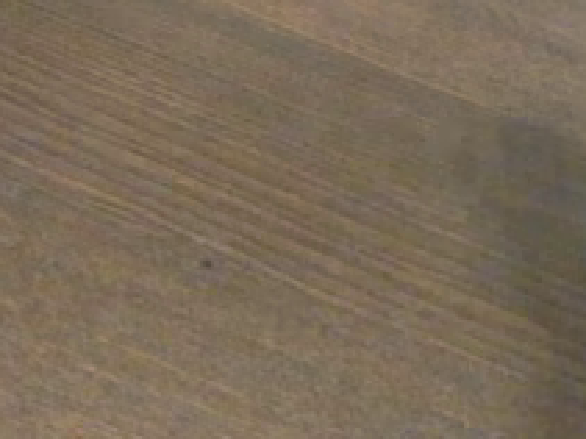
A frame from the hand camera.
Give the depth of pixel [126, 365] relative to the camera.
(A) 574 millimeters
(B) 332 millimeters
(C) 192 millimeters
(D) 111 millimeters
(B) 332 millimeters
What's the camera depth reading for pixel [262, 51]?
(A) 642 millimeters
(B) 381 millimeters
(B) 381 millimeters
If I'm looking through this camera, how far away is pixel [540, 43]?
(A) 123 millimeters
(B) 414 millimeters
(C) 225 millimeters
(B) 414 millimeters
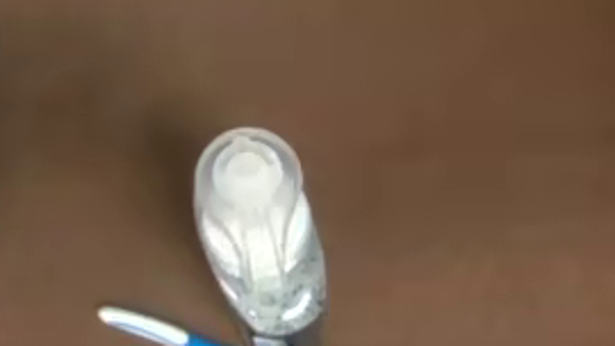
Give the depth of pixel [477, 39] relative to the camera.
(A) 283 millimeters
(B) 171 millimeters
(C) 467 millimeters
(C) 467 millimeters
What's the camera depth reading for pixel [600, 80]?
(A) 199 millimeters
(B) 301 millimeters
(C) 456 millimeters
(C) 456 millimeters
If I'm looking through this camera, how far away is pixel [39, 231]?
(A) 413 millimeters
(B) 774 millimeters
(A) 413 millimeters
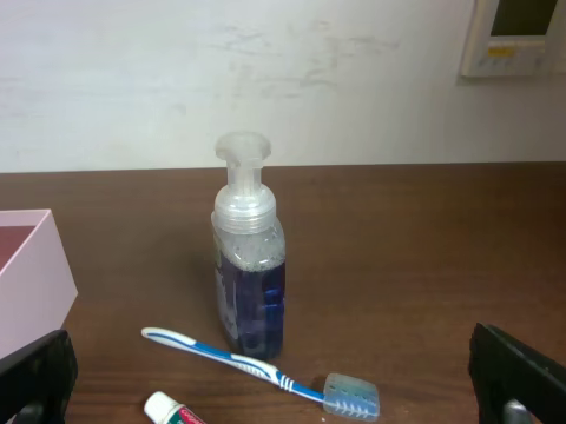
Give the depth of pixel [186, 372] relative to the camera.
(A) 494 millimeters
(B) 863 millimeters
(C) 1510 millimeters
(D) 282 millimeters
(D) 282 millimeters
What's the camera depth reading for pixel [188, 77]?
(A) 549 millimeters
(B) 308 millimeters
(A) 549 millimeters
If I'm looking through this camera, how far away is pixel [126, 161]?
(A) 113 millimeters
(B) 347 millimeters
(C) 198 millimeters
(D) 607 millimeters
(D) 607 millimeters
